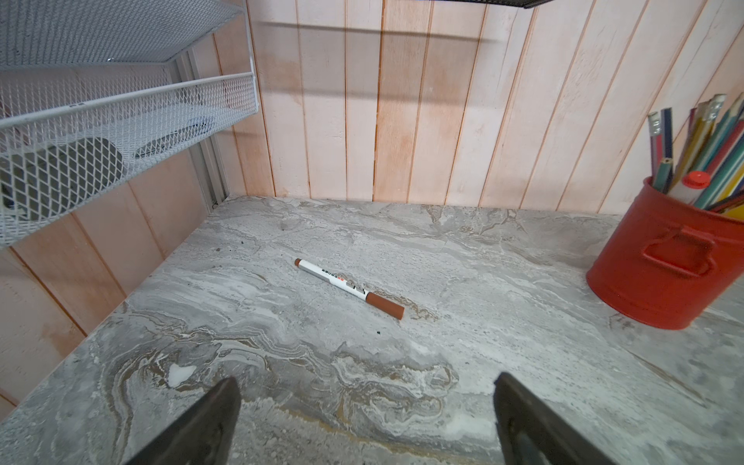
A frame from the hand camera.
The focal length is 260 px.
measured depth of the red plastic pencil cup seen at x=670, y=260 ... 22.9 centimetres
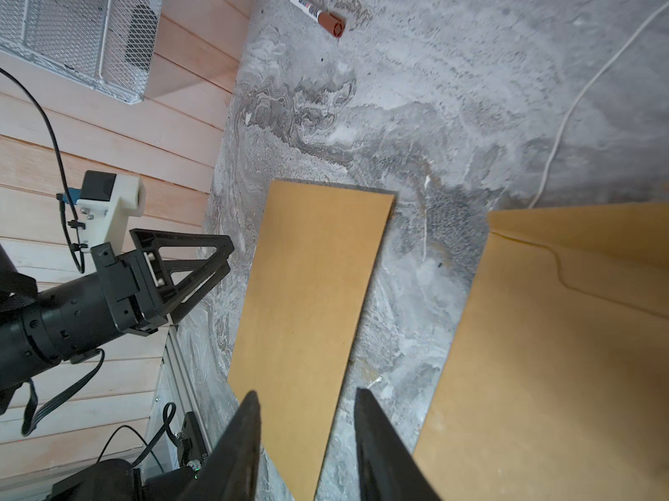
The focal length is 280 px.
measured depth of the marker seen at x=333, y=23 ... 26.5 centimetres
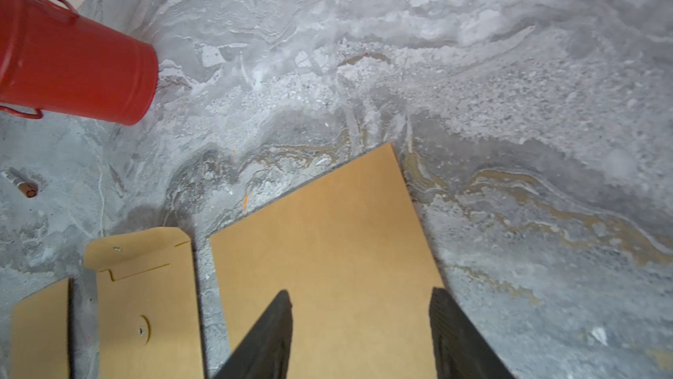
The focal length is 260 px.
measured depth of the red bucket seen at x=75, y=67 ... 23.4 centimetres
